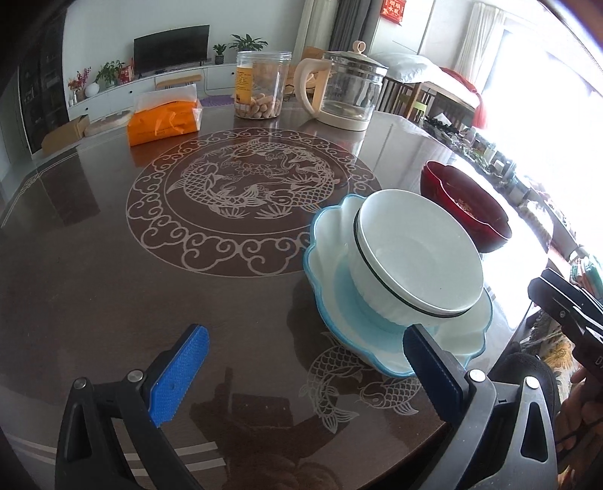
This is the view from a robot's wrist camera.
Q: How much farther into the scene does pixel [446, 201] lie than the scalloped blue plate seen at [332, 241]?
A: 0.051 meters
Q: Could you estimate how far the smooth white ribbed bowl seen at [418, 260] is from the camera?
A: 0.176 meters
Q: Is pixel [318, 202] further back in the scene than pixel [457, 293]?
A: yes
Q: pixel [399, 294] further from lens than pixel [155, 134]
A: no
